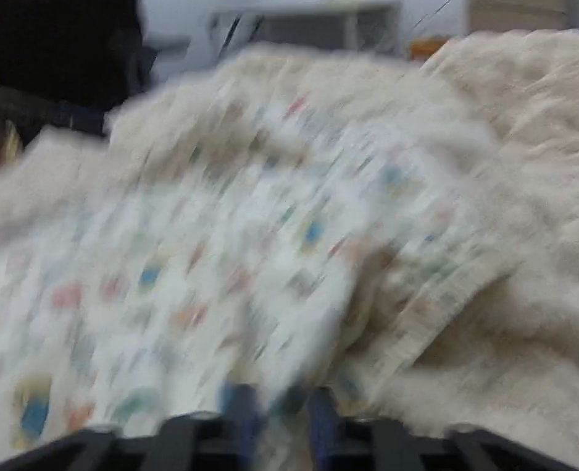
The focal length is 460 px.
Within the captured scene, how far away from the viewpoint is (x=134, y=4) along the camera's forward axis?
6.850ft

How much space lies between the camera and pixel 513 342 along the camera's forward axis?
230 millimetres

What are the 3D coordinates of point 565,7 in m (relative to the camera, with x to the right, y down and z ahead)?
(0.909, -0.791, 1.188)

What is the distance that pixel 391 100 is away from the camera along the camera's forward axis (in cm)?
64.9

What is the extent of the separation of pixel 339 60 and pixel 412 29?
835 mm

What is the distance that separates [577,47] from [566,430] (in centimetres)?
65.8

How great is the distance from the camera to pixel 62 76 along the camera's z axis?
1938 mm

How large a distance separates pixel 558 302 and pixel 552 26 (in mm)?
1448

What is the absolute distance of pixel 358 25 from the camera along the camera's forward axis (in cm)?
187.7

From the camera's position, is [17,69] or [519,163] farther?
[17,69]

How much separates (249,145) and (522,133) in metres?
0.432

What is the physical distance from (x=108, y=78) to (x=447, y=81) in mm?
1906

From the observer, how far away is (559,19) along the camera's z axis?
1215 millimetres

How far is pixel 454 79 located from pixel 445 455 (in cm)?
70.2

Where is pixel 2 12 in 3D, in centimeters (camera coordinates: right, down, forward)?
(-127.4, -105.8, 160.1)

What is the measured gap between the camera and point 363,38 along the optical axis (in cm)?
192.1

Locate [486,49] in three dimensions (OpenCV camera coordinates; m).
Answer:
(0.320, -0.312, 0.661)

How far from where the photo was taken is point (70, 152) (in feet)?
3.188

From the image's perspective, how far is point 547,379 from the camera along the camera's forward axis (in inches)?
8.64
